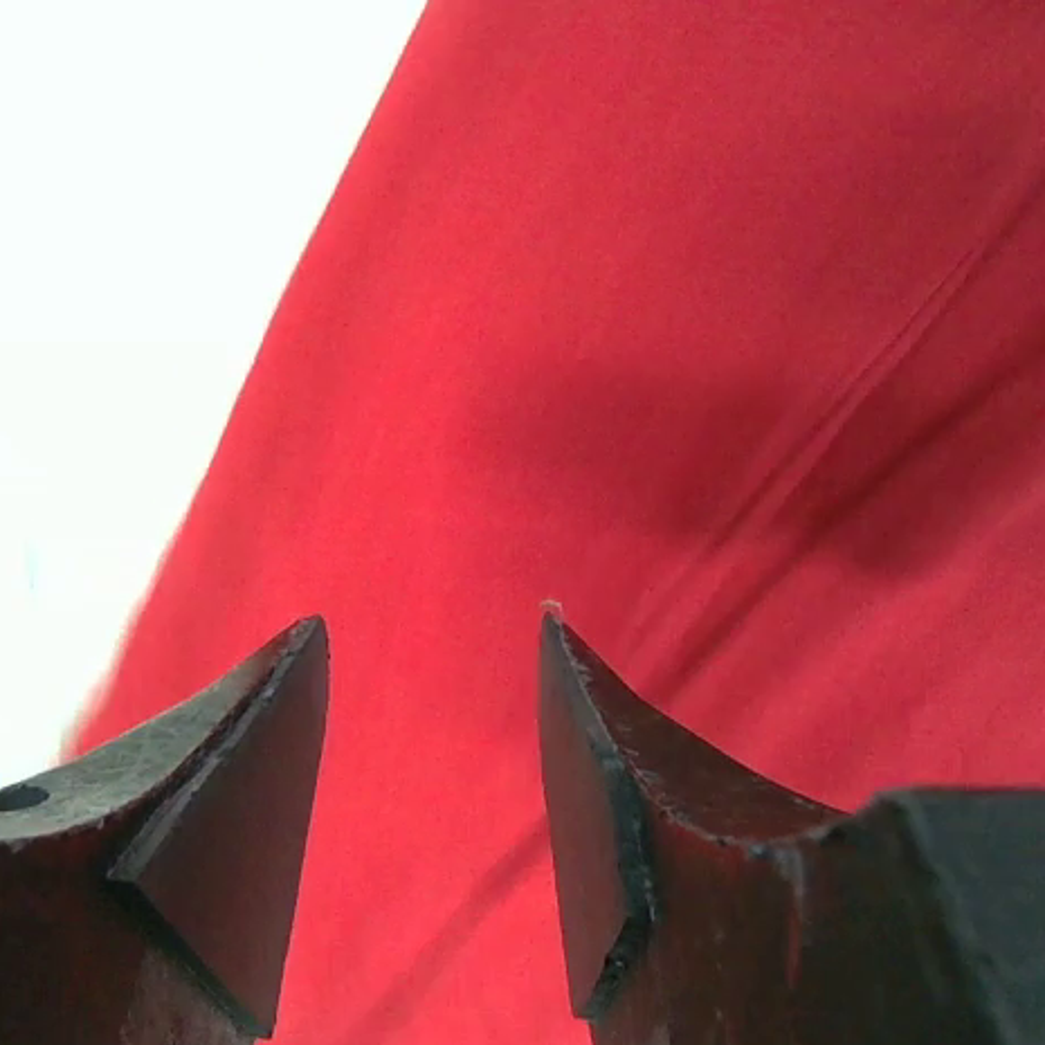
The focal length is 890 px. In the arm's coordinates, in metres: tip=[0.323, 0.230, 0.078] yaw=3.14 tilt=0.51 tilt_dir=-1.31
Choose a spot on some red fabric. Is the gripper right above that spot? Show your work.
Red fabric: at (724, 326)
Spot straight below the gripper: (478, 518)
Gap right in the picture ~ 0.051 m
Gap up in the picture ~ 0.044 m
Picture right, in the arm's axes = (cos(yaw), sin(yaw)) = (cos(3.14), sin(3.14)) = (-1.000, 0.002)
Picture up, in the arm's axes = (-sin(yaw), cos(yaw)) = (-0.002, -1.000)
Move = gap right * picture right + gap up * picture up = 0.051 * (-1.000, 0.002) + 0.044 * (-0.002, -1.000) = (-0.051, -0.044) m
New position = tip + move = (0.323, 0.230) + (-0.051, -0.044) = (0.272, 0.186) m
Distance to move = sqrt((-0.051)**2 + (-0.044)**2) = 0.067 m
Lined up (within 0.02 m)? 0.067 >= 0.02, so no
